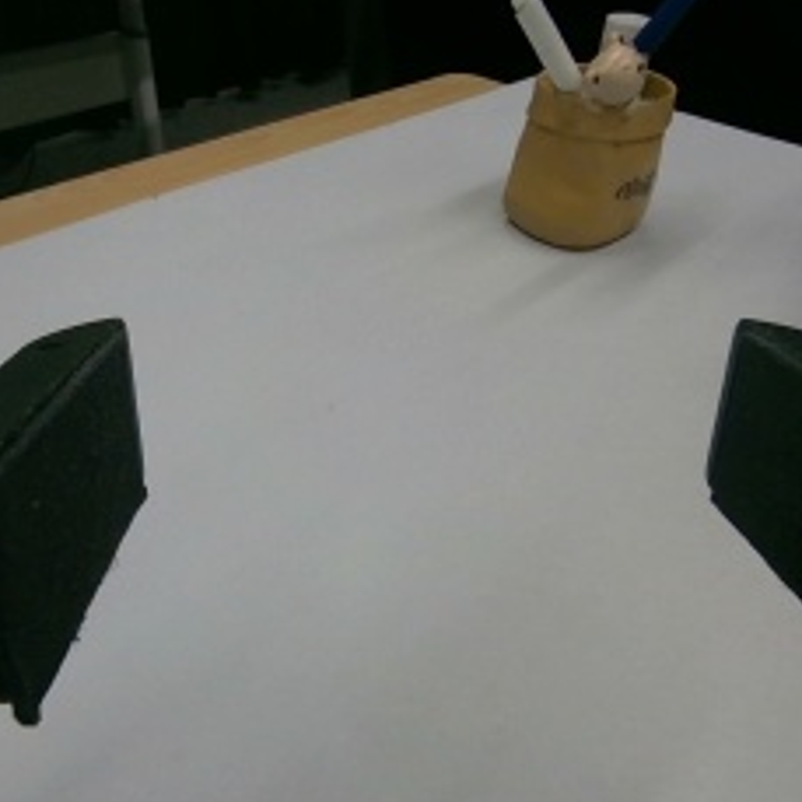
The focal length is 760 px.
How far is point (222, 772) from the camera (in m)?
0.187
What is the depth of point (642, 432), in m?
0.295
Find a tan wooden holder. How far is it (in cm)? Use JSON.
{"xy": [579, 183], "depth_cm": 38.9}
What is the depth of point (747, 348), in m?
0.099
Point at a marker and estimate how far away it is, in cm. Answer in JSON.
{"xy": [537, 26], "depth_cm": 35.0}
